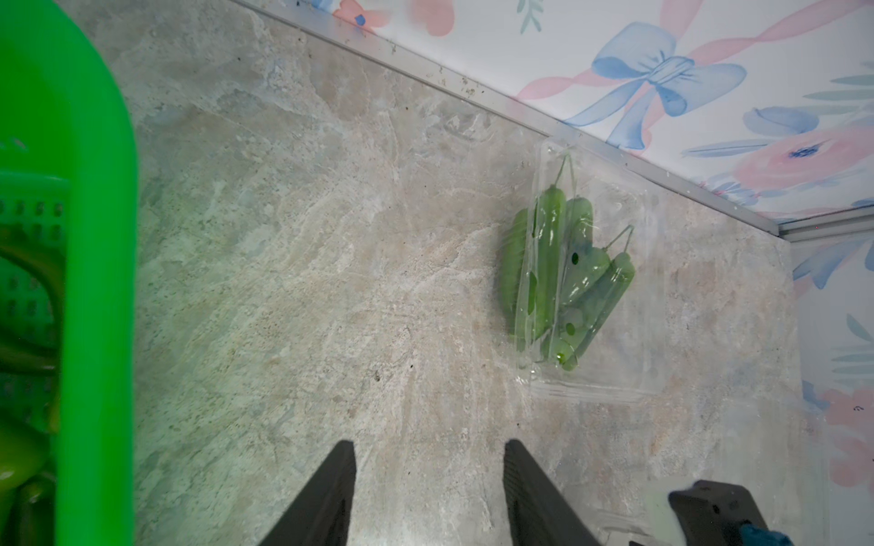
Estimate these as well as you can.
[request] How far forward must the end effector still travel before its fingertips draw even with the container at pixel (x=68, y=152)?
[reply] 38 mm
[request] Need to align with the container at pixel (x=68, y=152): what's my horizontal and vertical correction?
[reply] 112 mm to the left, then 78 mm up
